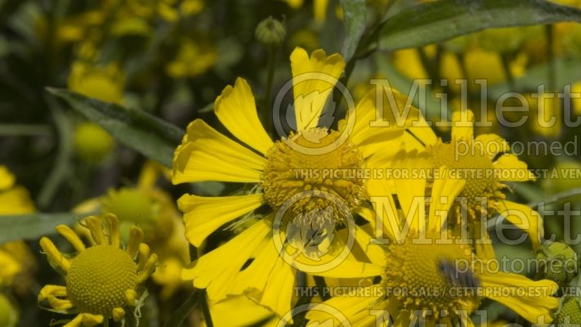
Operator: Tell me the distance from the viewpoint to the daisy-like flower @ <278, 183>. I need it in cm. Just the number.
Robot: 22.1
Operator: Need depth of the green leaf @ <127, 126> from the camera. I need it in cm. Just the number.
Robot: 24.9
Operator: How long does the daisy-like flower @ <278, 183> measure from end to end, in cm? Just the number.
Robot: 4.3
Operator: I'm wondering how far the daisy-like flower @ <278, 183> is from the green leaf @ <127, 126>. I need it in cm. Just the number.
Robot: 4.1
